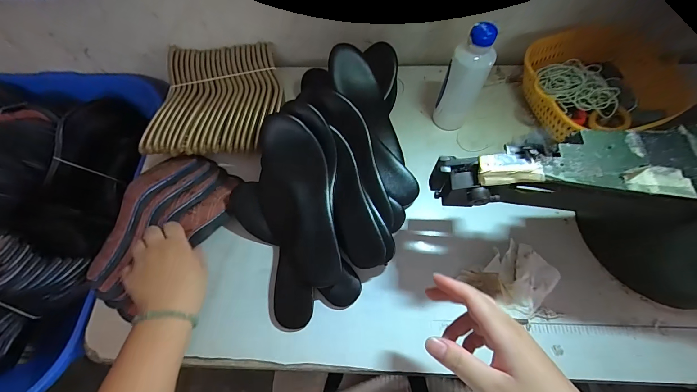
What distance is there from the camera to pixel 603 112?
48.0cm

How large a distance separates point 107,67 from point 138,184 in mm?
337

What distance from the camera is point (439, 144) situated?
52.8 centimetres

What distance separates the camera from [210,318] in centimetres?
42.8

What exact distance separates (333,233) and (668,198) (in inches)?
14.13

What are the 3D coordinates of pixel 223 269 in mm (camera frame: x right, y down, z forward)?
(-184, 108, 454)

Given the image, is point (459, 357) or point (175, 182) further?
point (175, 182)

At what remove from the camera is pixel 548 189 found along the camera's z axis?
0.985 ft

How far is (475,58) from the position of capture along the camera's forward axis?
42.7 cm

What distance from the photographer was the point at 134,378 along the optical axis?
0.996ft

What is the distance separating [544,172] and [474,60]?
20.9 centimetres

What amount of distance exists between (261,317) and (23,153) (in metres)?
0.594

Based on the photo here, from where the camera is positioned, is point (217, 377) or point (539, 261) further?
point (217, 377)

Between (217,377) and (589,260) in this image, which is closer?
(589,260)

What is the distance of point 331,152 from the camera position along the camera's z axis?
0.439 metres

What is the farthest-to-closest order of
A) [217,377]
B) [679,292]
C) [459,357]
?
1. [217,377]
2. [679,292]
3. [459,357]

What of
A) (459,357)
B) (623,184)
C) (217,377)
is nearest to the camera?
(459,357)

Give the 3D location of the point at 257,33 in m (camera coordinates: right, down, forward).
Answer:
(-0.171, -0.305, 0.578)

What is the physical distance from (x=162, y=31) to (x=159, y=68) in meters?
0.090

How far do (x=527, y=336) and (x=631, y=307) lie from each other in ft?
0.918

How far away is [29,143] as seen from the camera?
606 mm

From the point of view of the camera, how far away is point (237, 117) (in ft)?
1.606

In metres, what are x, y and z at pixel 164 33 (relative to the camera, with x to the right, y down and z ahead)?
(-0.336, -0.297, 0.565)
